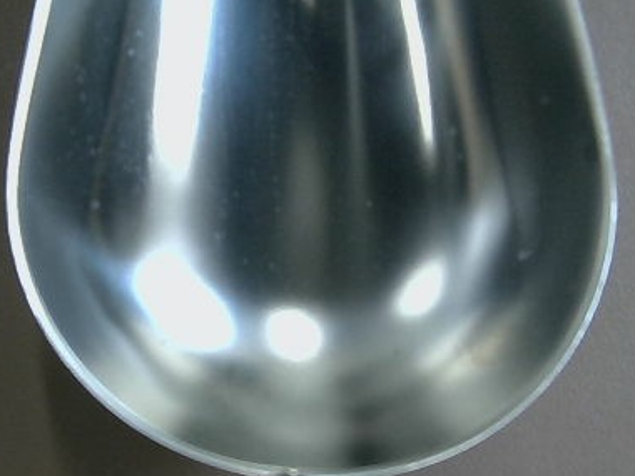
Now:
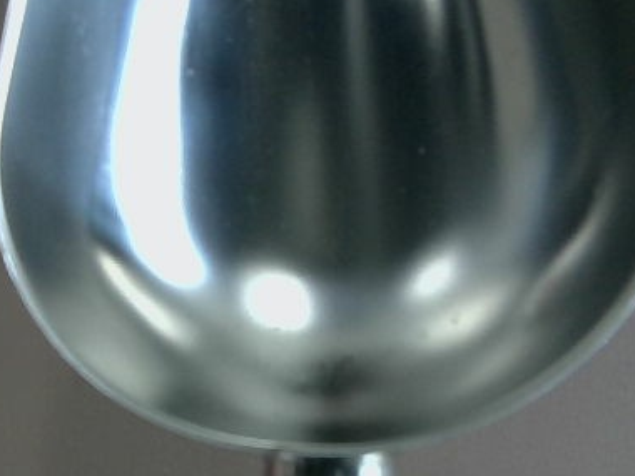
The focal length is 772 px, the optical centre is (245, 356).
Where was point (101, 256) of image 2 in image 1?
moved
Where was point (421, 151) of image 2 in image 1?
moved
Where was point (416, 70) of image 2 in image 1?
moved
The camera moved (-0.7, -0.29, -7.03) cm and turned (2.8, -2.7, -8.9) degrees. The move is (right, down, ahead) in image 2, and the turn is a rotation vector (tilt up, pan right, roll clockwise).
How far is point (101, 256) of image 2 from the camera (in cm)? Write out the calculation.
In image 1: it moved, so can't triangulate
Depth by eye ~ 11.1 cm
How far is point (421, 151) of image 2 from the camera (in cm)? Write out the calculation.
In image 1: it moved, so can't triangulate
Depth by eye ~ 10.9 cm
